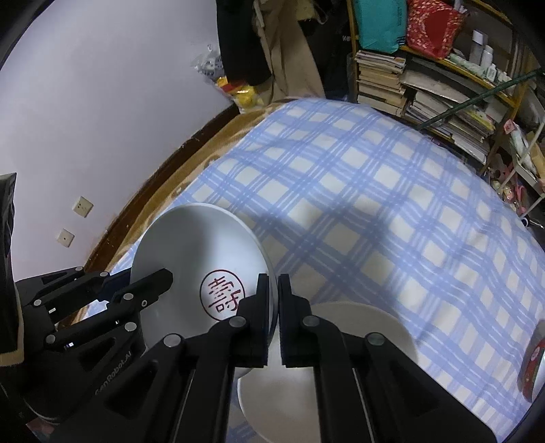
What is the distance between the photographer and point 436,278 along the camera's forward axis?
0.17 meters

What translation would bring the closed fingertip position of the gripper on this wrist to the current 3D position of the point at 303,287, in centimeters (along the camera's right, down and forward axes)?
(3.0, 2.3, 6.7)

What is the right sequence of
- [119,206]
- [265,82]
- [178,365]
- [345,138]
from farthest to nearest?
1. [119,206]
2. [265,82]
3. [345,138]
4. [178,365]

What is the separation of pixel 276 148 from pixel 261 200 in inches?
3.87

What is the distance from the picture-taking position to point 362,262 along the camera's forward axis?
194 mm

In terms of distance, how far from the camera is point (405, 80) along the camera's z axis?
1.771 feet

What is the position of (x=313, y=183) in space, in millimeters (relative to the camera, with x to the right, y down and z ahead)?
(51, -51, 247)

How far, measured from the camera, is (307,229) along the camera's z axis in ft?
0.73

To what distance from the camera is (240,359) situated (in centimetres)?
6.5

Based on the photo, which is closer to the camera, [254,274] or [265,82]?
[254,274]

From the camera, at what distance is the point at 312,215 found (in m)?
0.23

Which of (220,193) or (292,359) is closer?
(292,359)

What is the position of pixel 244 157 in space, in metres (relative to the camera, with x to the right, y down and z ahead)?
(-0.042, -0.105, 0.307)

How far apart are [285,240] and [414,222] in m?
0.15

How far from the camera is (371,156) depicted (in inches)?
9.74

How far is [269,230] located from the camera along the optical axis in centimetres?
23.1

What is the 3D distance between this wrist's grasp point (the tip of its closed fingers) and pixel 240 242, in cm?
3.7

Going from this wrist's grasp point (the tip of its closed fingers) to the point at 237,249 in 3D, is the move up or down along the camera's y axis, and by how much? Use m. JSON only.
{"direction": "up", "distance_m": 0.019}

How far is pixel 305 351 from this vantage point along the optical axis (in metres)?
0.07

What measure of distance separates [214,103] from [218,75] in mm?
222

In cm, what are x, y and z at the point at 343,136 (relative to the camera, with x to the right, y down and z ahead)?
(10.4, -13.1, 27.4)

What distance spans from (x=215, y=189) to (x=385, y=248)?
233 millimetres

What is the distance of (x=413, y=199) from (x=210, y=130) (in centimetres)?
106.4

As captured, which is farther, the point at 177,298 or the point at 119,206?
the point at 119,206

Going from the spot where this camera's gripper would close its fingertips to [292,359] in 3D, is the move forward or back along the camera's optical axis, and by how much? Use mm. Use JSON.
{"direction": "back", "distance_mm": 64}

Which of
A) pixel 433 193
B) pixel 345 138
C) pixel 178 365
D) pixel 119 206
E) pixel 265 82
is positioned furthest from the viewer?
pixel 119 206

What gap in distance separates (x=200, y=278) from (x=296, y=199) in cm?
14.1
